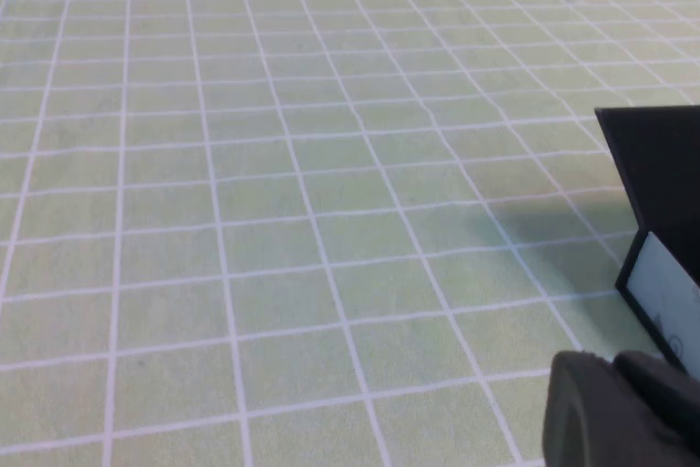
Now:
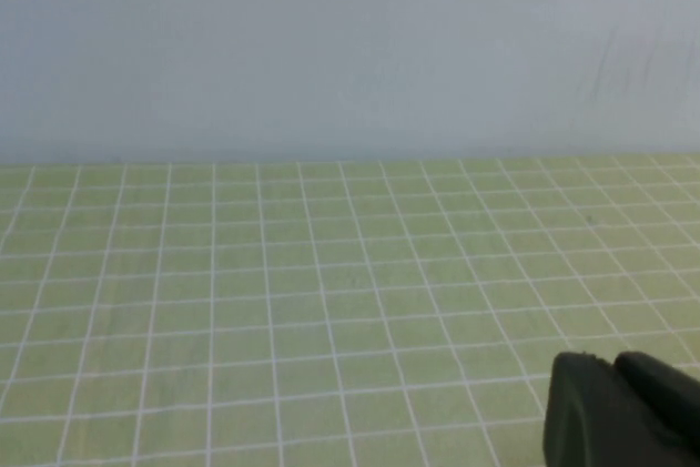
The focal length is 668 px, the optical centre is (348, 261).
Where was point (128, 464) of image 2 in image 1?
[15, 200]
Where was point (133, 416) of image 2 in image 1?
[24, 158]
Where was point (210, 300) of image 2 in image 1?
[123, 60]
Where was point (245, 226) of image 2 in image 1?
[168, 1]
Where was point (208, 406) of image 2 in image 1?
[120, 149]
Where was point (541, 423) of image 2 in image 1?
[526, 159]
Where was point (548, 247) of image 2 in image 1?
[524, 20]
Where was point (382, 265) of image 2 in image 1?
[333, 33]
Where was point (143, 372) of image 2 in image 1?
[38, 120]
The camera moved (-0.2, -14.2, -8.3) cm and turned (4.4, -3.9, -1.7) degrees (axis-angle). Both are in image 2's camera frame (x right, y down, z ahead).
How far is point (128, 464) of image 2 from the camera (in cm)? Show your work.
Match in image 1: (15, 200)
Lens distortion: small
Corrected for the turn = (15, 200) rotated by (-4.4, 3.9, 1.7) degrees = (72, 244)
Shift in y = 244 - 464 = -220 px
Pixels from centre = 244 - 261 = -17 px
Depth = (focal length · move down - pixels from centre · move ahead) / shift = (668 · (-14.2) - (-17) · (-8.3)) / (-220) = (-9485.6 - 141.1) / (-220) = -9626.7 / (-220) = 43.8 cm
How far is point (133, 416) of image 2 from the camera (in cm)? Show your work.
Match in image 1: (24, 158)
Lens distortion: small
Corrected for the turn = (24, 158) rotated by (-4.4, 3.9, 1.7) degrees = (83, 204)
Shift in y = 204 - 416 = -212 px
Pixels from centre = 204 - 261 = -57 px
Depth = (focal length · move down - pixels from centre · move ahead) / shift = (668 · (-14.2) - (-57) · (-8.3)) / (-212) = (-9485.6 - 473.1) / (-212) = -9958.7 / (-212) = 47.0 cm
